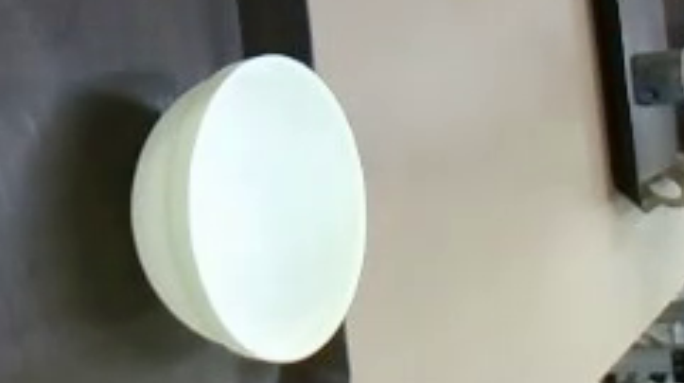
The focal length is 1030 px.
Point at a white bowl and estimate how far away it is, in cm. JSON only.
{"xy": [248, 185], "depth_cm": 36.8}
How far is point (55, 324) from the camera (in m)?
0.356
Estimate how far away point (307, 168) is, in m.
0.396
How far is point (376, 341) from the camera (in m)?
0.532
